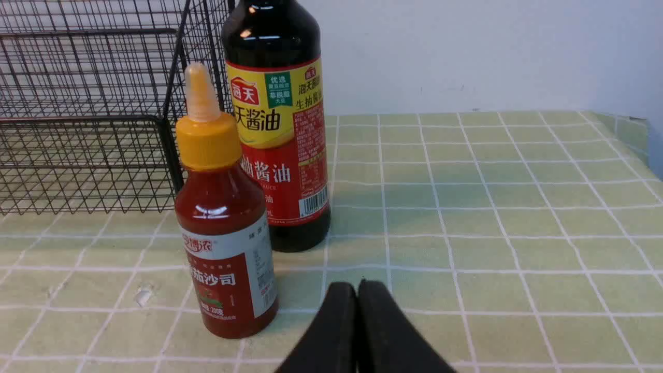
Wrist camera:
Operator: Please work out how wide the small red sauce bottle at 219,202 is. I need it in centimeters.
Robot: Just about 4.8 centimeters.
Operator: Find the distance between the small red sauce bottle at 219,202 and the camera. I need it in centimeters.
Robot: It's roughly 25.0 centimeters from the lens.
